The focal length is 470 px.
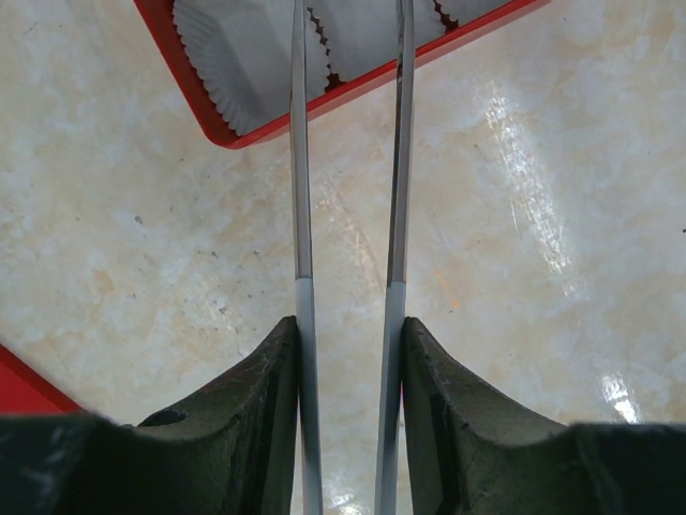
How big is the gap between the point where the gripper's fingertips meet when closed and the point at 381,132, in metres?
0.17

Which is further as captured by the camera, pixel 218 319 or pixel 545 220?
pixel 218 319

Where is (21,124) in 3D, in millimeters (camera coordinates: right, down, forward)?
(-209, -86, 311)

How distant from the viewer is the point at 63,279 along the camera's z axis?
1.128 ft

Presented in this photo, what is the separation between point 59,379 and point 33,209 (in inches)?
5.39

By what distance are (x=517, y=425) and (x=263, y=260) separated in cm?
26.5

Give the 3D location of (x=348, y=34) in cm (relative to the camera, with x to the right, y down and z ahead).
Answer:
(0.4, -12.5, 26.1)

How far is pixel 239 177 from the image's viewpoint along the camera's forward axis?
302 millimetres

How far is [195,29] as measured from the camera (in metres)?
0.26

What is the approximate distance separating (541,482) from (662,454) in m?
0.01

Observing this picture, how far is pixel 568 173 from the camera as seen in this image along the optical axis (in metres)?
0.27

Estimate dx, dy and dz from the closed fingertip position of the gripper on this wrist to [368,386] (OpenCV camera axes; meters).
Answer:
(0.015, 0.073, 0.189)

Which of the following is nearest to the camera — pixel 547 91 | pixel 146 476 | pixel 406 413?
pixel 146 476

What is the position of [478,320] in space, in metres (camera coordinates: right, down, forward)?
(0.092, 0.042, 0.310)

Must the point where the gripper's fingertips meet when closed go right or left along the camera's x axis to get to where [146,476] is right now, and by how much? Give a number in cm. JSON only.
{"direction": "left", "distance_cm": 2.3}

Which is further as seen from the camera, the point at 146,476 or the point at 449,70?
the point at 449,70

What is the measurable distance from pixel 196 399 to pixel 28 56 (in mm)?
311

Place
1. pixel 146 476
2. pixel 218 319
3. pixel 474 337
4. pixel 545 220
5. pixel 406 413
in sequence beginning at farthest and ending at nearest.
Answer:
1. pixel 218 319
2. pixel 474 337
3. pixel 545 220
4. pixel 406 413
5. pixel 146 476

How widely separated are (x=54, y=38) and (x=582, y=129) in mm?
323

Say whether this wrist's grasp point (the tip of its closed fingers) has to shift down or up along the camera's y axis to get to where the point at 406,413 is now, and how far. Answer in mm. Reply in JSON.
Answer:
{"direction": "down", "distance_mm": 23}

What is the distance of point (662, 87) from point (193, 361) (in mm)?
354

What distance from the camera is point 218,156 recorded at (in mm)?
299

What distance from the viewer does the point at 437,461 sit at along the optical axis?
0.08 m

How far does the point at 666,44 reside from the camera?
244 millimetres

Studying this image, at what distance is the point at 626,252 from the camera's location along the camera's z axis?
0.924ft

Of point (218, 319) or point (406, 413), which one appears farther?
point (218, 319)

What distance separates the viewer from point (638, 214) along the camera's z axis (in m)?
0.27
